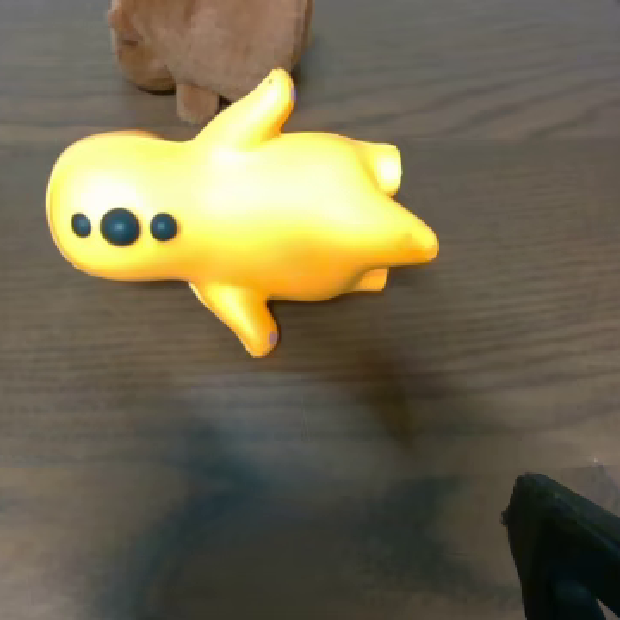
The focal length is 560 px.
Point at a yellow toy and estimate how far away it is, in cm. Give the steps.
Position in the image: (248, 212)
Opposite edges: (107, 276), (396, 149)
Size in pixels = sqrt((396 - 107)^2 + (276 - 149)^2) = 316 px
Real size ≈ 11.7 cm
Depth = focal length * real size / size in pixels = 560 * 11.7 / 316 = 20.7 cm
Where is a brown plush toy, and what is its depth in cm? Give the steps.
Position in the image: (202, 49)
Opposite edges: (117, 62), (295, 62)
Size in pixels = 295 - 117 = 178 px
Real size ≈ 9.3 cm
Depth = focal length * real size / size in pixels = 560 * 9.3 / 178 = 29.3 cm
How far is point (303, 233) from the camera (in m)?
0.191
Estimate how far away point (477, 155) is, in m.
0.298
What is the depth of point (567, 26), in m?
0.370
